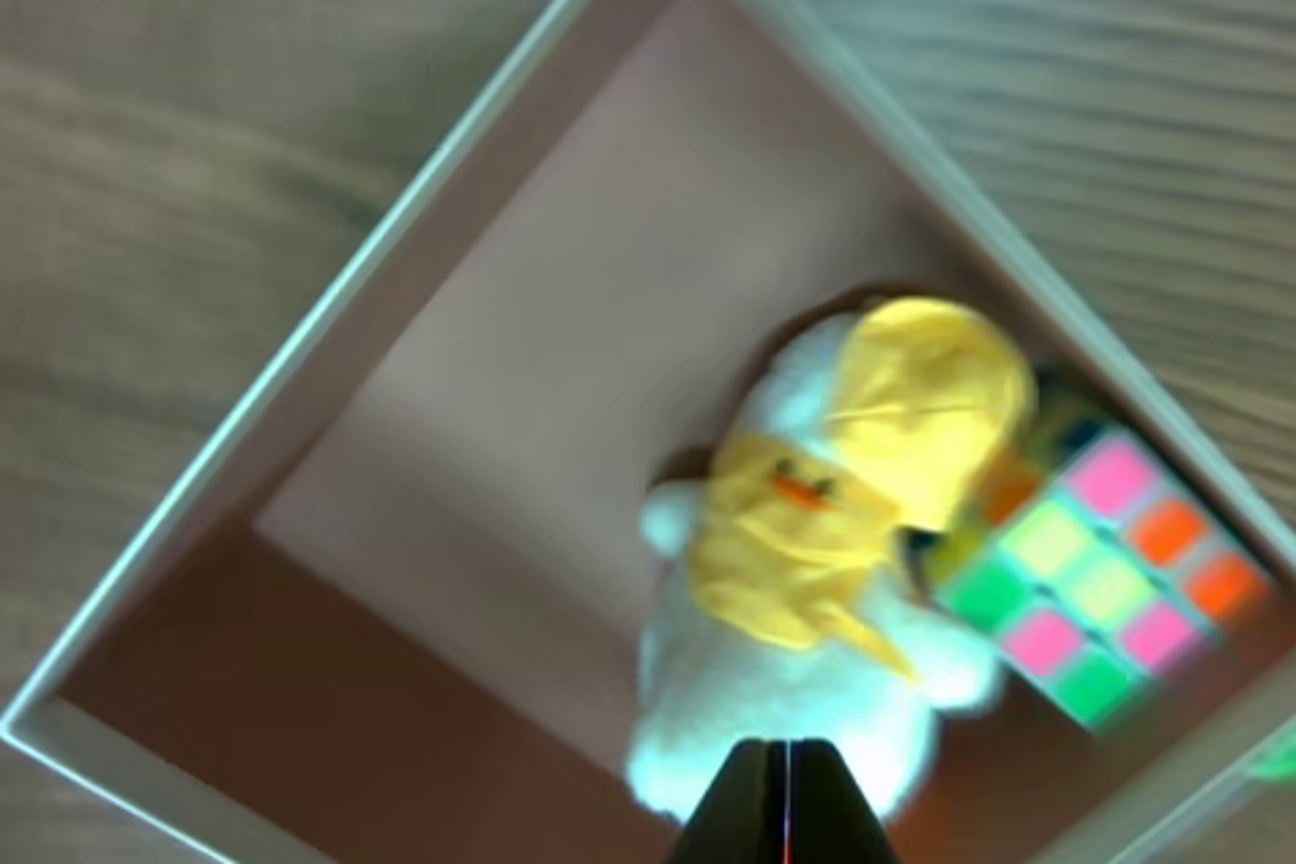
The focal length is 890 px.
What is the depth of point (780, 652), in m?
0.193
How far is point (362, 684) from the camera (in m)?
0.244
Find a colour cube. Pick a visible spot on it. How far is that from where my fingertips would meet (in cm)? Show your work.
Where the fingertips would meet: at (766, 790), depth ≈ 9.5 cm
Colour cube: at (1089, 564), depth ≈ 19.8 cm
Forward = object depth - fingertip depth = 19.8 - 9.5 = 10.3 cm
Right of the fingertips ≈ 7.2 cm
Down from the fingertips ≈ -1.2 cm
Distance = √(forward² + right² + down²) = √(10.3² + 7.2² + (-1.2)²) = 12.6 cm
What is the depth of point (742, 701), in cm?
19.0
